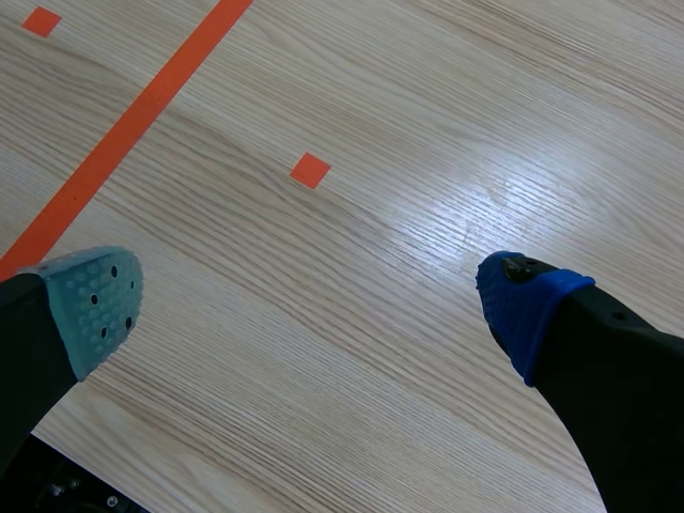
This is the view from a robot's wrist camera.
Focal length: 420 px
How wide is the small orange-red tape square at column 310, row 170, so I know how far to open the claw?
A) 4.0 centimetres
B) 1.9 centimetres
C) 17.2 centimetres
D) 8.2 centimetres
B) 1.9 centimetres
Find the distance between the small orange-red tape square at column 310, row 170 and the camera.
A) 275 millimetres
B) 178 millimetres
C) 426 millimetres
A) 275 millimetres
